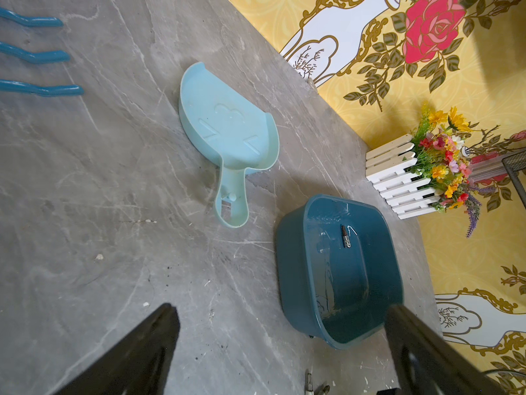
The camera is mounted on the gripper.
| the dark teal storage box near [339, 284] lateral offset from jaws (cm; positive means left) | -10.2 |
| the light blue dustpan lateral side relative to the gripper | left |
| hand-cam up/down offset from the tool axis to the light blue dustpan (cm; count up as positive) | 2.3 |
| end effector approach offset of the light blue dustpan (cm) | 24.1 |
| end effector approach offset of the dark teal storage box (cm) | 20.0 |
